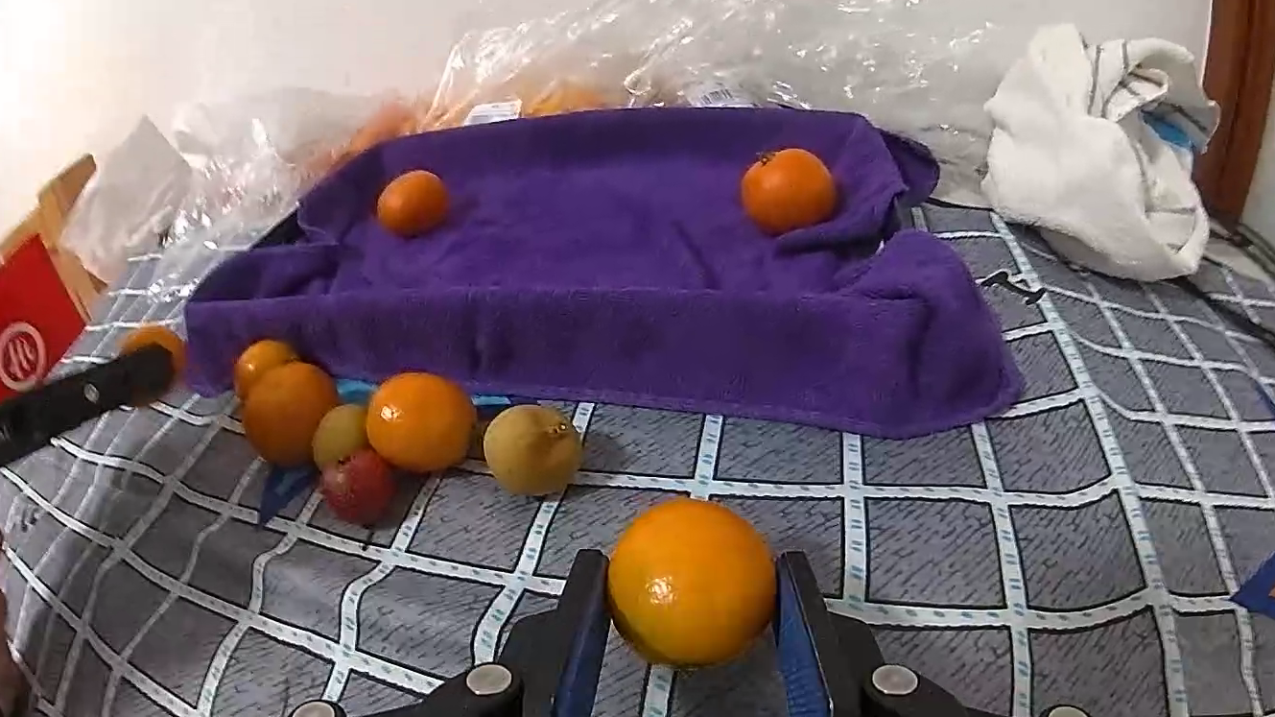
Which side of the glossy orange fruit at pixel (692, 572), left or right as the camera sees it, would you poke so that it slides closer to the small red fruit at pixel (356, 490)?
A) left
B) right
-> B
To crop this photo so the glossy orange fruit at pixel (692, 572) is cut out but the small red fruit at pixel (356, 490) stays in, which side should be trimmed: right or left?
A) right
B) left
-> A
